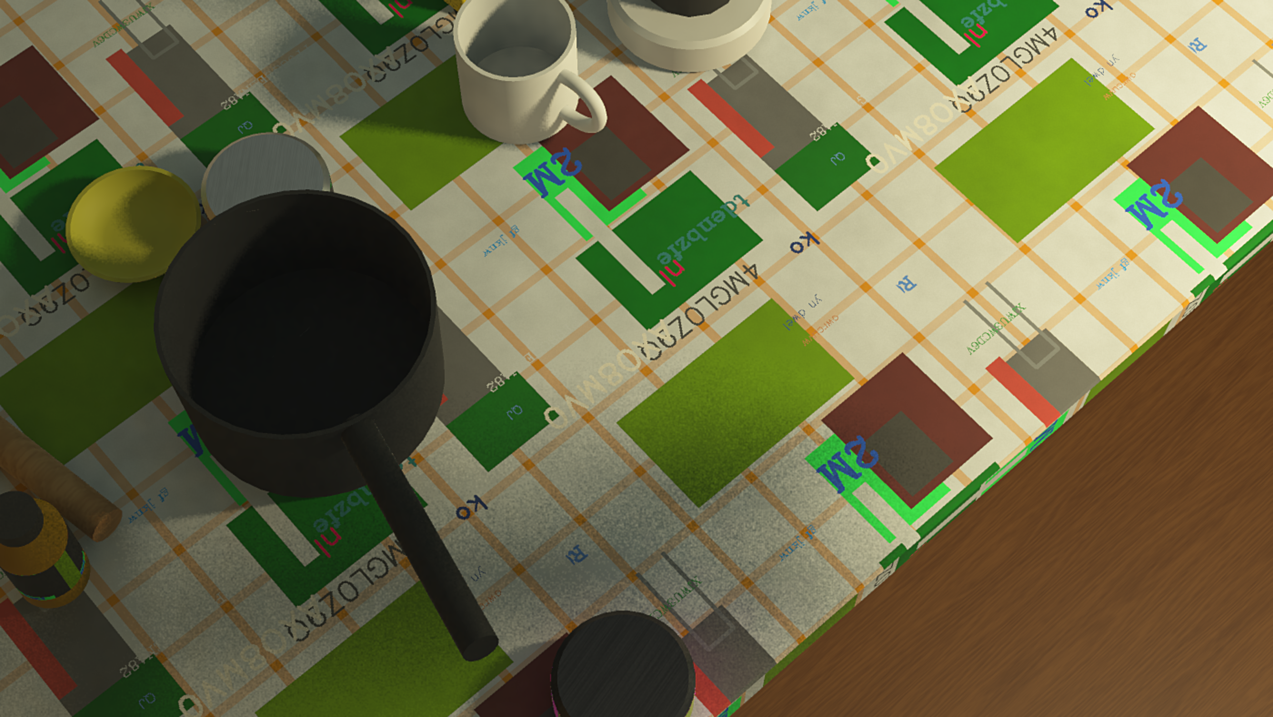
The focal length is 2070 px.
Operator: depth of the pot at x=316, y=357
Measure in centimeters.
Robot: Around 134 cm.
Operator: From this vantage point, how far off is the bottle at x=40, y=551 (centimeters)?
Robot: Around 120 cm.
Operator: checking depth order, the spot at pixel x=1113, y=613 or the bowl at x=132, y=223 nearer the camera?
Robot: The bowl at x=132, y=223.
